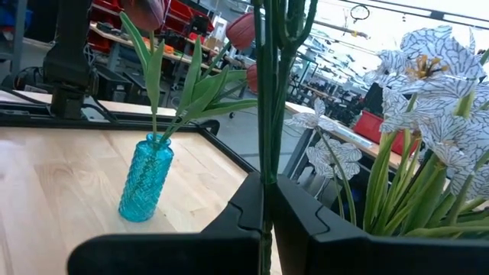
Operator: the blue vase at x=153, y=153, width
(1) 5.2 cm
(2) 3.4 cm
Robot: 1
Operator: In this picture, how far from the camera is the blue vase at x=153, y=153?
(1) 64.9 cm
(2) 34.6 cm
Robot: 2
